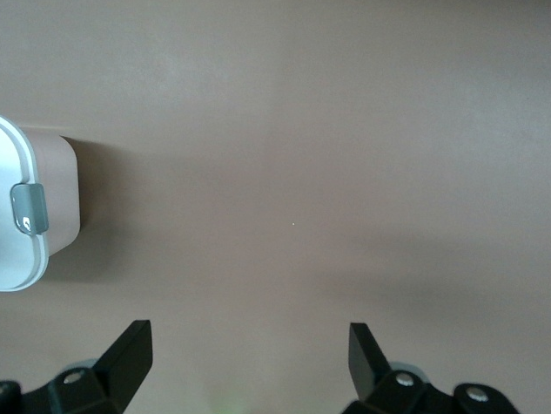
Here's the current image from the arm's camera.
* **point [44, 305] z-depth:** 0.63 metres.
* **box in frame:** Yes.
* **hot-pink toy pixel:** Not visible.
